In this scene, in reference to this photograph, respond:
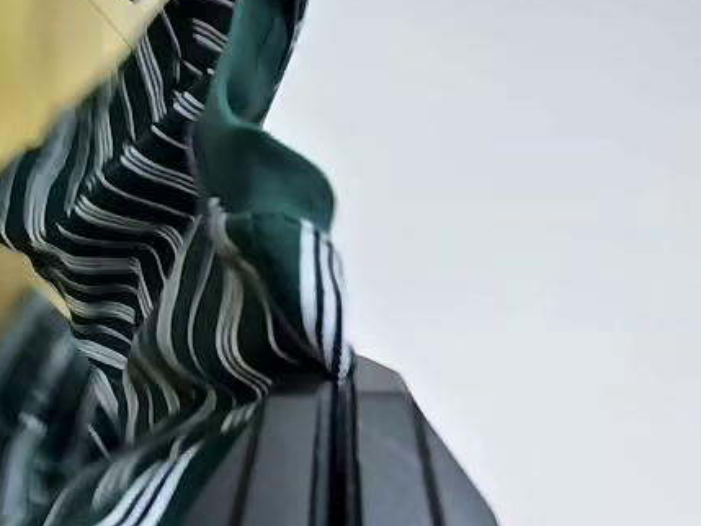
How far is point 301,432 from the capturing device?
0.070 metres

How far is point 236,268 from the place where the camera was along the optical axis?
9.9 centimetres

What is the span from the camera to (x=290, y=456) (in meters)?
0.067

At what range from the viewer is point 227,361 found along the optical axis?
0.109m

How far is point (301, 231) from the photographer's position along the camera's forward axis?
9.5cm

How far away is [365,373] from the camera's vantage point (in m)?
0.083

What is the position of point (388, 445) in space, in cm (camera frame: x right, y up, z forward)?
(0.5, -2.6, 6.8)

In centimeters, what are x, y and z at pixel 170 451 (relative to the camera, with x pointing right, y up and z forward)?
(-4.6, -4.8, 11.9)

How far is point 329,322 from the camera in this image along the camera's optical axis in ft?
0.292

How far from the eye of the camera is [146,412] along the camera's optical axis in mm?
150

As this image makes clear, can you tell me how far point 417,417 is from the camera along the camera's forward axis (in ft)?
0.244
